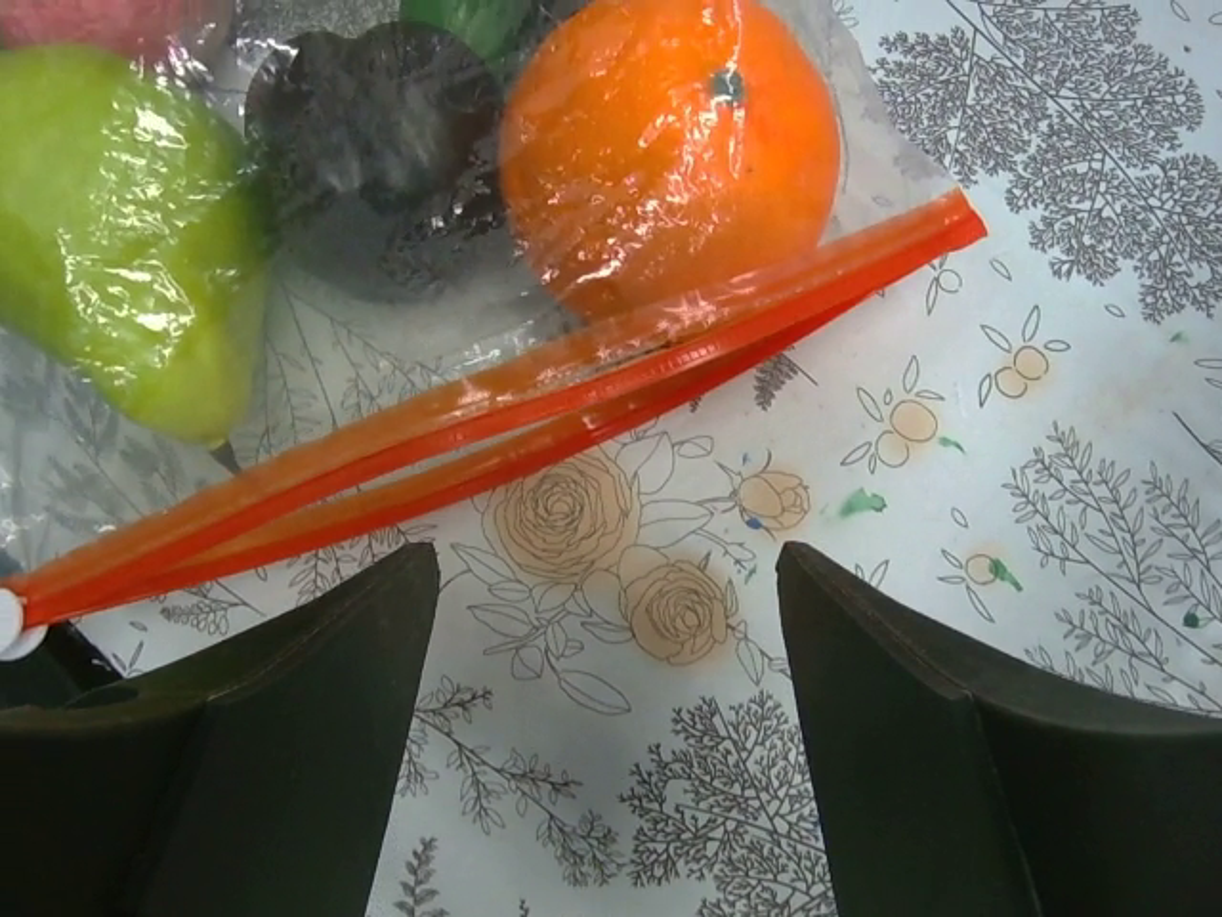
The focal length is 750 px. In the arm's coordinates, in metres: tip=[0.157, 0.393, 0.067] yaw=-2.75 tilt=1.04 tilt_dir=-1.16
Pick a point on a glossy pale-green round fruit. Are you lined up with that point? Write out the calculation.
Glossy pale-green round fruit: at (134, 228)
Spot straight below the gripper: (615, 571)
Gap right in the picture ≈ -0.099 m
Gap up in the picture ≈ 0.069 m
Picture right, in the arm's axes = (cos(yaw), sin(yaw)) = (cos(-2.75), sin(-2.75)) = (-0.924, -0.382)
Picture up, in the arm's axes = (-sin(yaw), cos(yaw)) = (0.382, -0.924)
Move = gap right * picture right + gap up * picture up = -0.099 * (-0.924, -0.382) + 0.069 * (0.382, -0.924) = (0.118, -0.026) m
New position = tip + move = (0.157, 0.393) + (0.118, -0.026) = (0.275, 0.367) m
Length of the move = sqrt(0.118^2 + (-0.026)^2) = 0.121 m
Lined up (within 0.02 m)? 0.121 >= 0.02, so no
